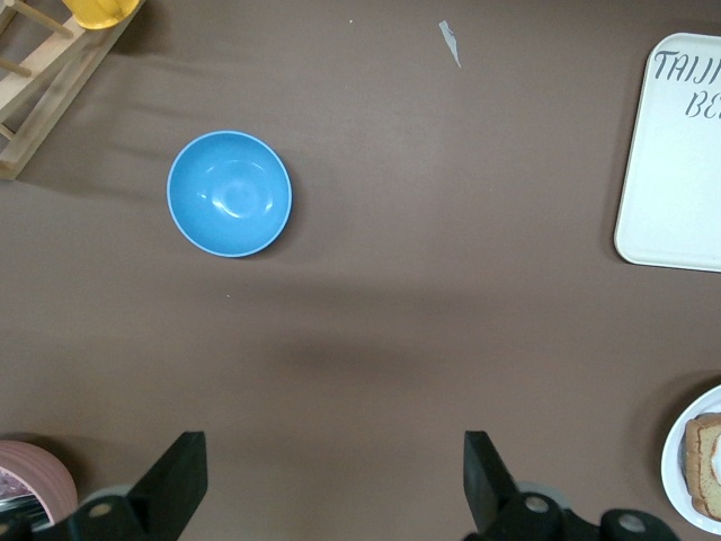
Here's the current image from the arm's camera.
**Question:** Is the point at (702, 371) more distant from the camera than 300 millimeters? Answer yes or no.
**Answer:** Yes

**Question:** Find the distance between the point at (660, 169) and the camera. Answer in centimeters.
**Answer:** 52.1 centimeters

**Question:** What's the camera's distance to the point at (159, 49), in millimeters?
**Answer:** 495 millimeters

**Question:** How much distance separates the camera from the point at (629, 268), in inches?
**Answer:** 21.4 inches

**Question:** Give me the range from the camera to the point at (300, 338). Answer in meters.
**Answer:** 0.554 meters

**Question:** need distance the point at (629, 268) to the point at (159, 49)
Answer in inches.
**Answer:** 24.5 inches

